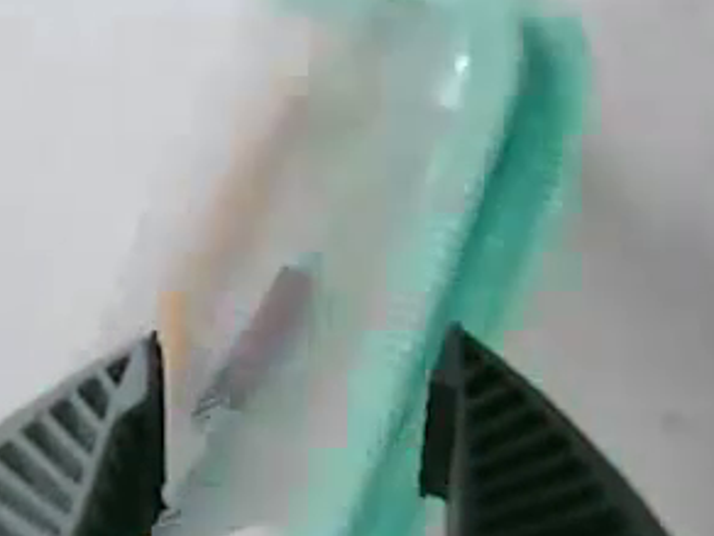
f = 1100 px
Estimate the true distance between pixel 654,182 and pixel 680,177. Use inches. Return JSON.
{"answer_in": 0.2}
Pixel 20,358 — depth, in inches? Return JSON.
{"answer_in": 12.7}
Range to pixel 619,116, in inches? Return JSON.
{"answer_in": 9.3}
Which is the closer of the two, pixel 654,182 or pixel 216,174? Return JSON.
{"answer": "pixel 654,182"}
How far do you reckon pixel 619,116 is from pixel 20,358, in inches? Return JSON.
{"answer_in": 7.3}
Give me the depth of pixel 644,243. Use inches. Return JSON.
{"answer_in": 9.3}
Along the viewing direction, how far away is pixel 680,177, in inches? Return JSON.
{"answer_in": 9.1}
